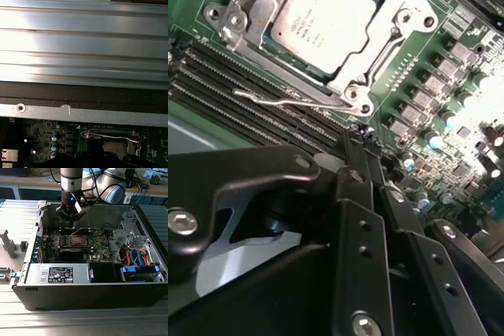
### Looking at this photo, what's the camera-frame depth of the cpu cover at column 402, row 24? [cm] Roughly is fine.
approx. 18 centimeters

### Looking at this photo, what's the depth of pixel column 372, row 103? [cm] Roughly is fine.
approx. 21 centimeters

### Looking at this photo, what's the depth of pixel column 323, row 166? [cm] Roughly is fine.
approx. 13 centimeters

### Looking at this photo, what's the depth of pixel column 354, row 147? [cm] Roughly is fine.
approx. 15 centimeters

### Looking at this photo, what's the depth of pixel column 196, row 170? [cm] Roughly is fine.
approx. 9 centimeters

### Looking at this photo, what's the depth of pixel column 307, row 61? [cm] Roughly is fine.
approx. 19 centimeters

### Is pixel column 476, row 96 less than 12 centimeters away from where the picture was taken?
nope

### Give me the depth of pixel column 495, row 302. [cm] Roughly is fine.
approx. 10 centimeters

